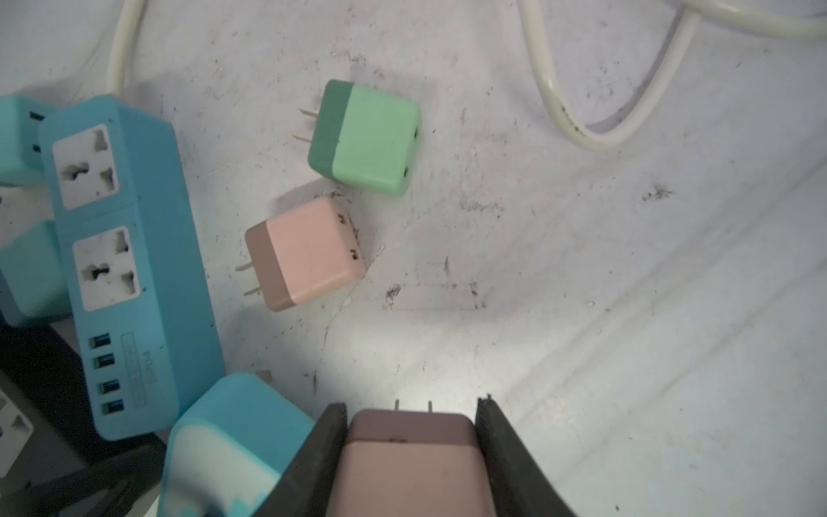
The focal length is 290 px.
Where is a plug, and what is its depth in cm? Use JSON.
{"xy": [368, 123], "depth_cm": 13.2}
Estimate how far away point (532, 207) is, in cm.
14.8
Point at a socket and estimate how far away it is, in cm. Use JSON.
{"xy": [104, 257], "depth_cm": 14.4}
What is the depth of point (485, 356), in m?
0.150
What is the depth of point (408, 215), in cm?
15.6
